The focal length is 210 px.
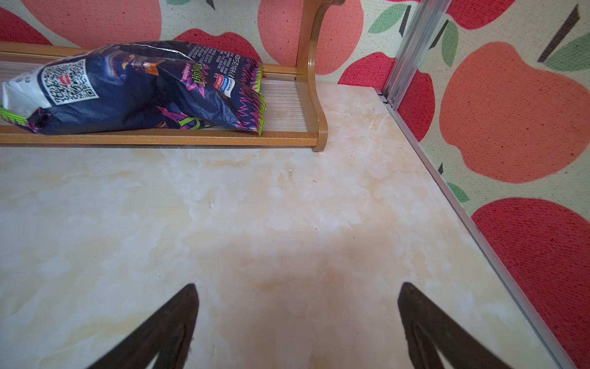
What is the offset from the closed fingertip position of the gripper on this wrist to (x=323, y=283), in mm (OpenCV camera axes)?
(22, 30, 75)

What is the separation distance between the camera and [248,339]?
0.140 meters

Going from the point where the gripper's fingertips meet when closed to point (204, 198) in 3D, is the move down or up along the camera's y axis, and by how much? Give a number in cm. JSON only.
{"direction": "up", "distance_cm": 3.2}

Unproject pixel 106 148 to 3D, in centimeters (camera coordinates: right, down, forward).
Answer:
(-20.7, -3.0, 22.5)

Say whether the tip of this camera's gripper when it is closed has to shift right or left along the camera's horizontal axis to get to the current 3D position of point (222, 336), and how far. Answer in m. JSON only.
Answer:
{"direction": "left", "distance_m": 0.051}

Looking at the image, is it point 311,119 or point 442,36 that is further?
point 442,36

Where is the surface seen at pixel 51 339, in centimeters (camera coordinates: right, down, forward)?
(-15.0, 9.2, 12.6)

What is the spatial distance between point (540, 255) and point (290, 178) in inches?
11.74

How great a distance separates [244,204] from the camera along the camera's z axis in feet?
0.678

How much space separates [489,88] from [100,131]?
479 mm

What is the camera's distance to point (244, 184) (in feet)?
0.729

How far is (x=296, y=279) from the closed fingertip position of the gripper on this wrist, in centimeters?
7.9

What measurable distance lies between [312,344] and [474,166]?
33.2 cm

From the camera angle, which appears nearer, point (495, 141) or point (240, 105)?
point (240, 105)

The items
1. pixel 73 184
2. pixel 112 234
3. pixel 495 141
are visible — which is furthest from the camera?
pixel 495 141

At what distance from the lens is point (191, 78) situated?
0.625 ft

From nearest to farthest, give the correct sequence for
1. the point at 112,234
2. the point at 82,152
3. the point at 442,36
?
the point at 112,234, the point at 82,152, the point at 442,36

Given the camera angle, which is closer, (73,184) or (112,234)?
(112,234)

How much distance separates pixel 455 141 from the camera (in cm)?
34.1

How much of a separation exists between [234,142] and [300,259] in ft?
0.445

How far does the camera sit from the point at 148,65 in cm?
17.9

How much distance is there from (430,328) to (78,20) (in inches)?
21.19

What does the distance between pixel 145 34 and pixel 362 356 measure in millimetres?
493

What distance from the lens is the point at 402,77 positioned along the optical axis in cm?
42.7

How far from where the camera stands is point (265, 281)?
165 millimetres

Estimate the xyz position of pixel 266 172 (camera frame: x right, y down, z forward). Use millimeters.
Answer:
(-34, -6, 238)

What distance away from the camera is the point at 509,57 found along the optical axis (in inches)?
10.48
